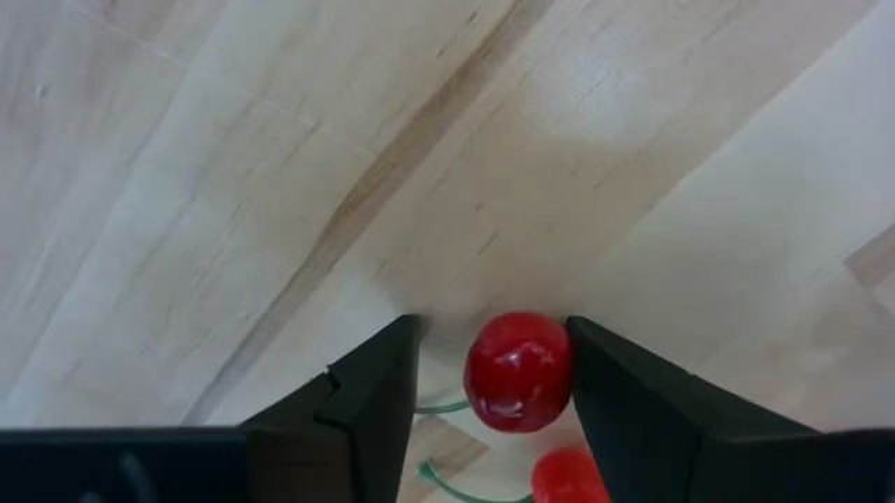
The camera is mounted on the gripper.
[request] Is the breadth of the glossy red cherry smaller than 0.9 cm? Reply YES or NO.
[reply] NO.
[request] For this image, determine the depth of the glossy red cherry.
[reply] It's 9.1 cm away.
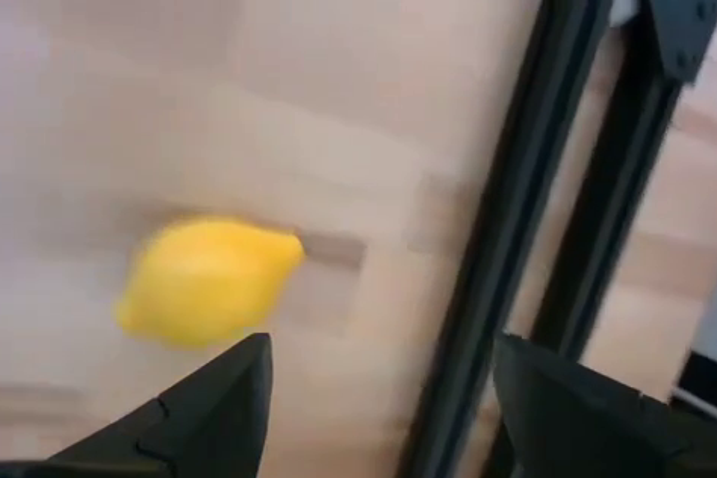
[request] Is the breadth of the lemon smaller than 10 cm? Reply YES or NO.
[reply] YES.
[request] For this image, determine the depth of the lemon.
[reply] It's 15.4 cm away.
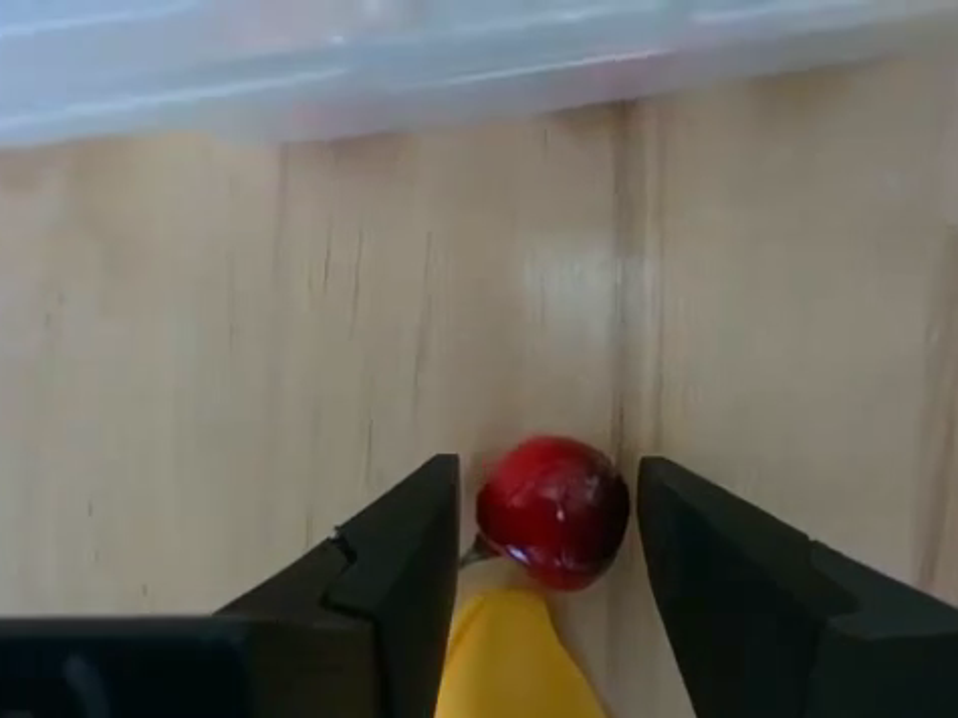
[request] For this image, determine the depth of the tabletop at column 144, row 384.
[reply] It's 11.1 cm away.
